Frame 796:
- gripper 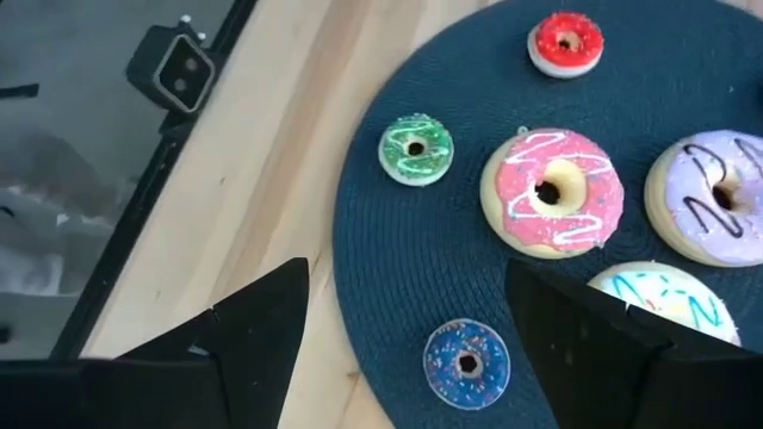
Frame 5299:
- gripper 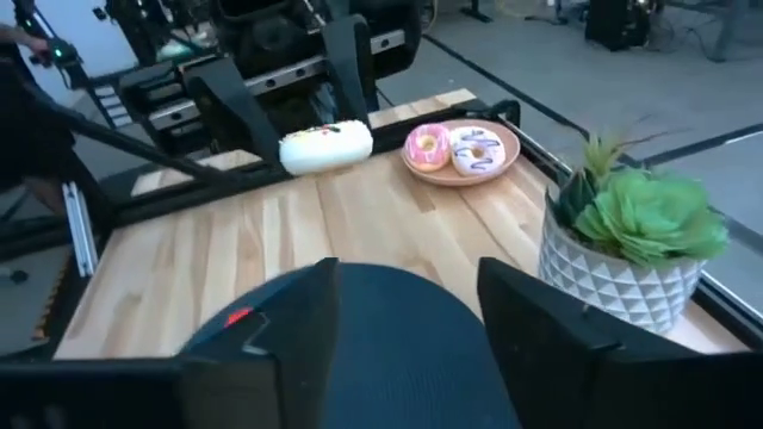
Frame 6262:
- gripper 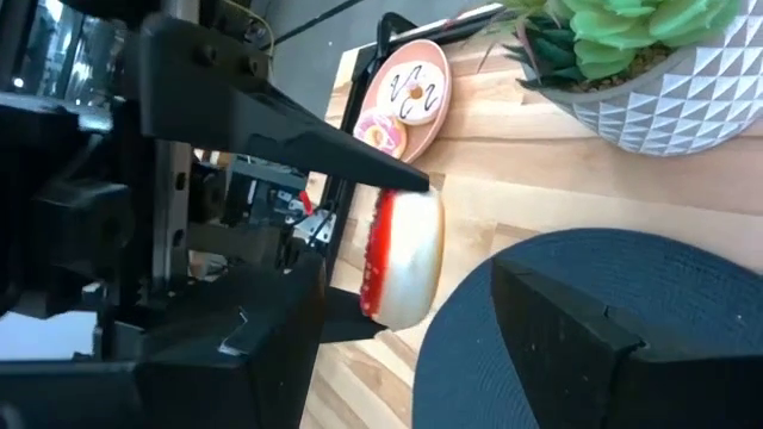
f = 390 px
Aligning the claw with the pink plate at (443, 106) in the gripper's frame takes 0.07 m to the right and 0.01 m up.
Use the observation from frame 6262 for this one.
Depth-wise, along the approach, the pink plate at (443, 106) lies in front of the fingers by 0.42 m.
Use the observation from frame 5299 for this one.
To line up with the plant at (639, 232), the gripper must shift right.
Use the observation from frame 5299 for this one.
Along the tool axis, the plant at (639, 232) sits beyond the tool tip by 0.17 m.
